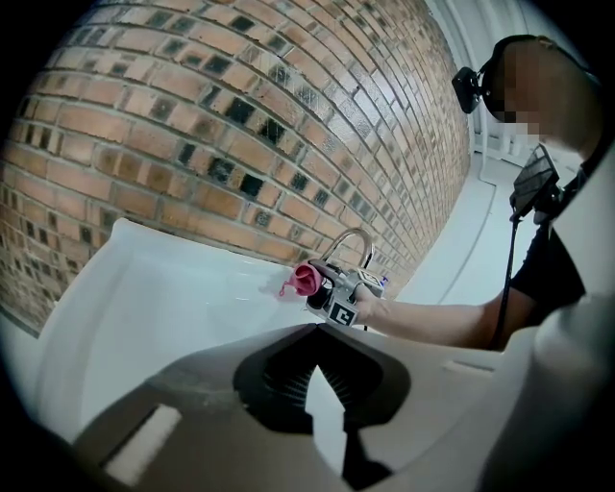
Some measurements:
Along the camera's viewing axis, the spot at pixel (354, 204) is 0.461 meters out.
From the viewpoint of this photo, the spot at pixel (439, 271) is 1.127 meters away.
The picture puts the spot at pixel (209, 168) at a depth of 0.233 meters.
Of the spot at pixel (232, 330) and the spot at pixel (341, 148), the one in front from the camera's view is the spot at pixel (232, 330).
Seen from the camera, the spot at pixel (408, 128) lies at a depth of 0.397 meters.
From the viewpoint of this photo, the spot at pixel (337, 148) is 0.335 meters away.
